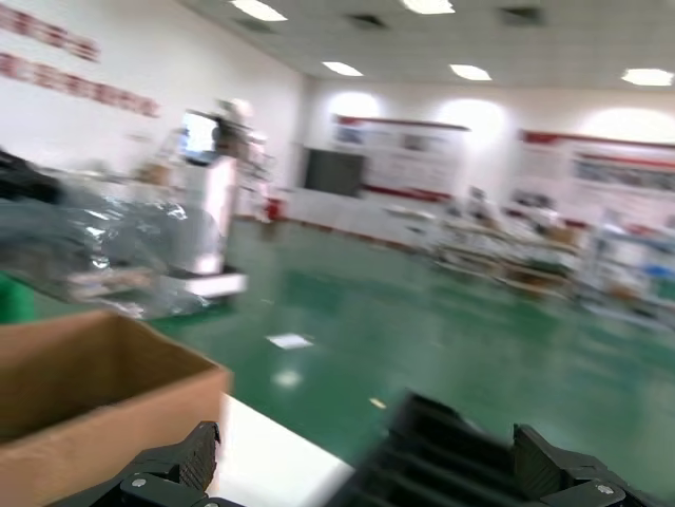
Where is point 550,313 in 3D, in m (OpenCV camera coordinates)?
(2.518, 0.683, 4.923)

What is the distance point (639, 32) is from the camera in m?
4.857

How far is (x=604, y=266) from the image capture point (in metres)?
5.513

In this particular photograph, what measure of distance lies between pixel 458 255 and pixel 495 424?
14.380 feet

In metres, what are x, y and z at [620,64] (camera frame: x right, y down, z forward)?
(3.874, -2.635, 5.635)

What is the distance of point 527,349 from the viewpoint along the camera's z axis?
3515mm

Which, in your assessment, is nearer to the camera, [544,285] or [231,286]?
[231,286]

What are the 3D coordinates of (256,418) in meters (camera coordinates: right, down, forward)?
(-0.133, 0.261, 0.662)

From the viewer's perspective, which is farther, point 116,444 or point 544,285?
point 544,285

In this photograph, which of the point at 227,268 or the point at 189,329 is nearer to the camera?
the point at 189,329

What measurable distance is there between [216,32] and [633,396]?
760.4 centimetres

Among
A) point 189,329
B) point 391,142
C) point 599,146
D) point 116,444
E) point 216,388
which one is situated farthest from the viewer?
point 391,142

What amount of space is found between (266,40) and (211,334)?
6165 mm

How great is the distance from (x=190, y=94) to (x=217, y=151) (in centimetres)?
447.8

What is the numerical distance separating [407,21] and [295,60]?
281.5 centimetres

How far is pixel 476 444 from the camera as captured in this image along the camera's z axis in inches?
17.05

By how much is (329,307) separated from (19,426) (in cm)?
321.1

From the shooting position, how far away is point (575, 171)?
20.006 feet

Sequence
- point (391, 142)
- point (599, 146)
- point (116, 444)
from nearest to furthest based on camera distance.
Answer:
point (116, 444)
point (599, 146)
point (391, 142)

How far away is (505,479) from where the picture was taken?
0.410 m

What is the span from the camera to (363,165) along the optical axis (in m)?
7.457

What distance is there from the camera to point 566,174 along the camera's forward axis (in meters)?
6.140

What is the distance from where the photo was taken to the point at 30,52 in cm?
510.4
